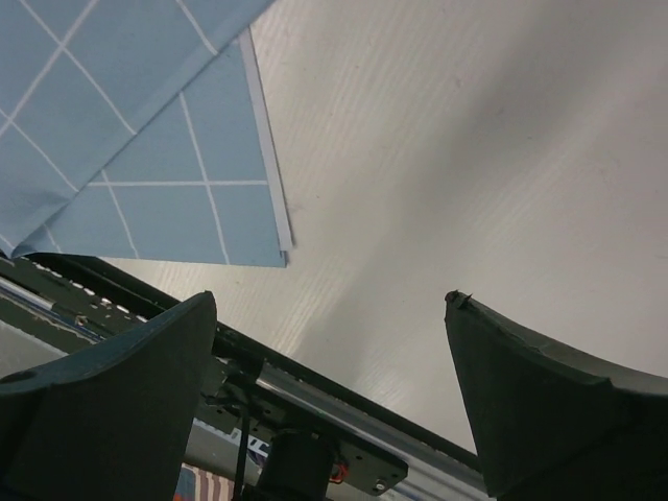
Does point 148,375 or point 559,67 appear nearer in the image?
point 148,375

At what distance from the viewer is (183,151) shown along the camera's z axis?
10.35 inches

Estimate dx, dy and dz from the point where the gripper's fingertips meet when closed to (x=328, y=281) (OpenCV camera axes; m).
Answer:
(-0.002, 0.004, 0.144)

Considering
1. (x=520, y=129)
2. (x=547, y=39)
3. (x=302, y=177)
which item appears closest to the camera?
(x=547, y=39)

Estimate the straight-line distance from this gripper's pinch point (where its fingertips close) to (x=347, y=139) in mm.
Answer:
116

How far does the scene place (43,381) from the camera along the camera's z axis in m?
0.071

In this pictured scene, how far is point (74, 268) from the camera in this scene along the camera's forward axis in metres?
0.362

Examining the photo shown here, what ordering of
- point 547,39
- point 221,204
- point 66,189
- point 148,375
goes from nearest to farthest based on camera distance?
point 148,375 < point 547,39 < point 221,204 < point 66,189

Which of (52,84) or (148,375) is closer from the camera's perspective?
(148,375)

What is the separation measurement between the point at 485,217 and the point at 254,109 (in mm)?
149

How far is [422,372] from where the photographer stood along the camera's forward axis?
0.321 meters

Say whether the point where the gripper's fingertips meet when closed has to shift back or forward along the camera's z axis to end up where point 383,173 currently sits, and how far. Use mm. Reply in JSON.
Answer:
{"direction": "forward", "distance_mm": 89}

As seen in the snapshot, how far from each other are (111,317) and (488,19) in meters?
0.382

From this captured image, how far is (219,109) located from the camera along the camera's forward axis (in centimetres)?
24.1

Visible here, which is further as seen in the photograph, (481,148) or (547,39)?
(481,148)

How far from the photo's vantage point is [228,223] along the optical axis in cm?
28.6

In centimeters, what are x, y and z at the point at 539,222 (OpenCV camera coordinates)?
(11.7, -1.7, 23.2)

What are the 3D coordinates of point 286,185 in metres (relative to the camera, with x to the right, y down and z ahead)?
(-0.030, -0.042, 0.258)

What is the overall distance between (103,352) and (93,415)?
0.060 ft

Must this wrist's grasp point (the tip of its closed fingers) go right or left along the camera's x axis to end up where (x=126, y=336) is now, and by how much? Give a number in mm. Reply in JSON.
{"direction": "left", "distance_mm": 49}

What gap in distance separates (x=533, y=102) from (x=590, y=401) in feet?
0.572

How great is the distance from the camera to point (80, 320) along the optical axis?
39.3cm

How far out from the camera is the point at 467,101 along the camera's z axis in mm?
206

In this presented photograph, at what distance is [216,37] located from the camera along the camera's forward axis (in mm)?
217

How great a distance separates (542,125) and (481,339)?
0.142m

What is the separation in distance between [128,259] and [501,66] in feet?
0.987

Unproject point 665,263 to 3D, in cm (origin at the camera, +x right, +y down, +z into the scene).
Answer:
(18.7, 0.7, 22.7)
